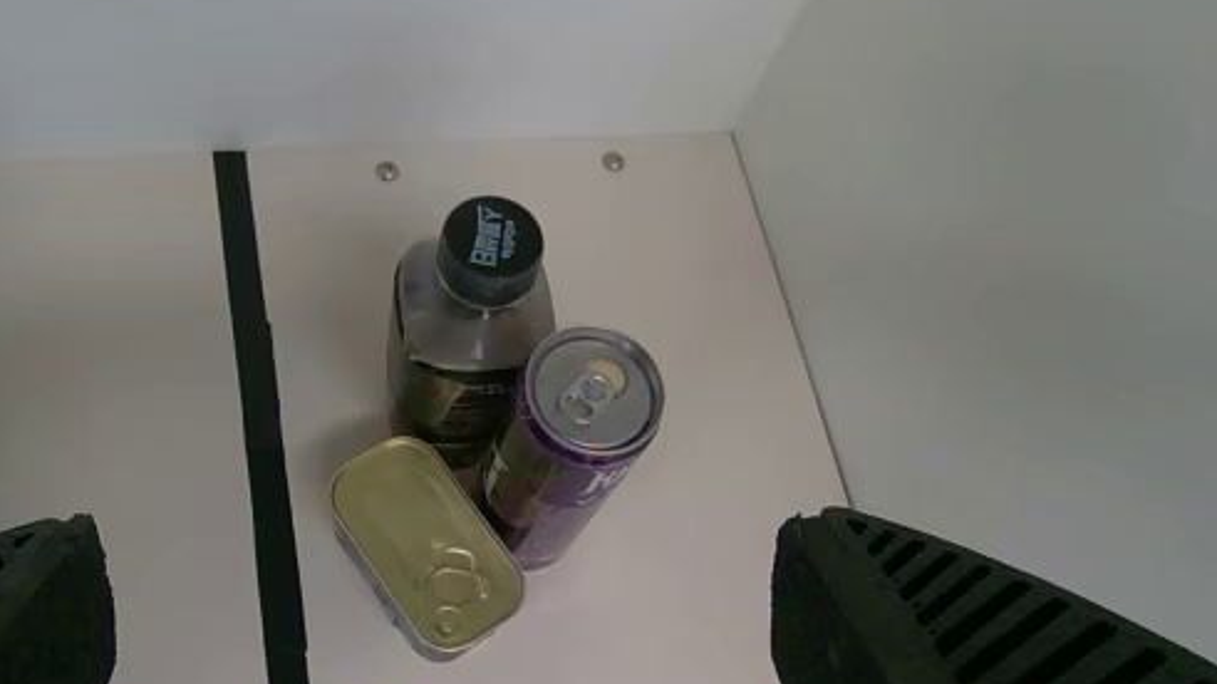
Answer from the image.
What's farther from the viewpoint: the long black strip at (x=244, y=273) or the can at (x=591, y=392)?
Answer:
The long black strip
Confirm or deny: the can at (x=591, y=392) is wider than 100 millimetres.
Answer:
No
